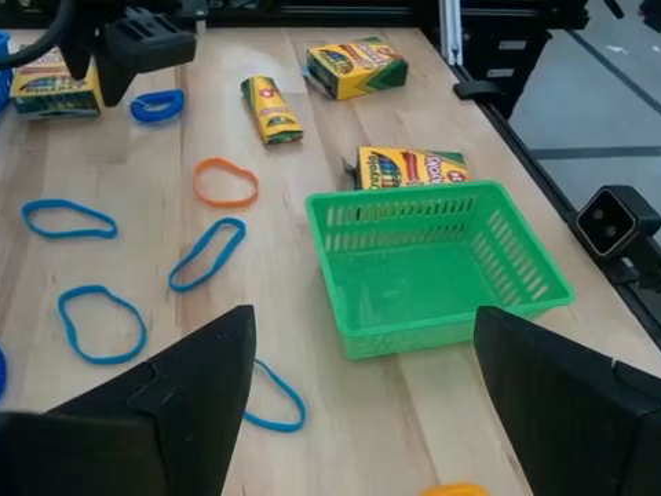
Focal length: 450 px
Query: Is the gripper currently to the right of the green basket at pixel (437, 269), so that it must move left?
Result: No
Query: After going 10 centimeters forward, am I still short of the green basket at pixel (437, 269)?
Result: Yes
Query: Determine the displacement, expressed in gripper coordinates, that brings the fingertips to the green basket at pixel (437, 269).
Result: 7.4 centimeters to the right, then 7.7 centimeters down, then 22.9 centimeters forward
